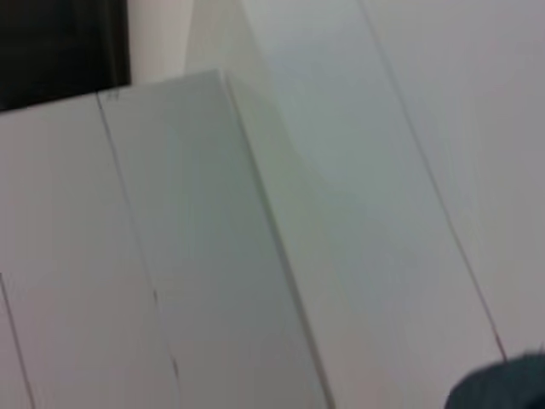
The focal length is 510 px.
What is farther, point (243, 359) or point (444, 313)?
point (243, 359)

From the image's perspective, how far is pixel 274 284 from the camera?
4.857ft

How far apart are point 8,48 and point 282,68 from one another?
3.154 meters

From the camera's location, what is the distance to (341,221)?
3.292 ft

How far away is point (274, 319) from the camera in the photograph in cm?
146.4

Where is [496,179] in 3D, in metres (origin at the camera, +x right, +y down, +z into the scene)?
(0.255, -0.032, 0.608)

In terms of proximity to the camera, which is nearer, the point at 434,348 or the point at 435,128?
the point at 435,128

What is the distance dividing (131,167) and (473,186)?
1066mm

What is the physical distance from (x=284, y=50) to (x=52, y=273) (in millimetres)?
872

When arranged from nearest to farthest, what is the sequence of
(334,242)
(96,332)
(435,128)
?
(435,128)
(334,242)
(96,332)

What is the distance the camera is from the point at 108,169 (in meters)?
1.467

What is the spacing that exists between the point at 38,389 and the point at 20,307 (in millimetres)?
218

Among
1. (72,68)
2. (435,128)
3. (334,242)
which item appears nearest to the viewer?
(435,128)

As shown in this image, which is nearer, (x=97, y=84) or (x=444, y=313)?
(x=444, y=313)

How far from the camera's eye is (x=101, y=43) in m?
3.626

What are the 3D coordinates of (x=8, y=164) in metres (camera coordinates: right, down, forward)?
(-0.738, -0.116, 1.426)

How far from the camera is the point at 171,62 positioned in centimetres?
214.8

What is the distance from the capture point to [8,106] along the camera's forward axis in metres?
3.879

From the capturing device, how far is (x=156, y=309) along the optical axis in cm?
142.0

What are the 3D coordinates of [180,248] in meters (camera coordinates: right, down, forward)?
(-0.275, 0.119, 1.458)

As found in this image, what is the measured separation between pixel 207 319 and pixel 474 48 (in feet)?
3.507

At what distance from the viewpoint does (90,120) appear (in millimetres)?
1484

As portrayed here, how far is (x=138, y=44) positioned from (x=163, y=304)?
1792 mm
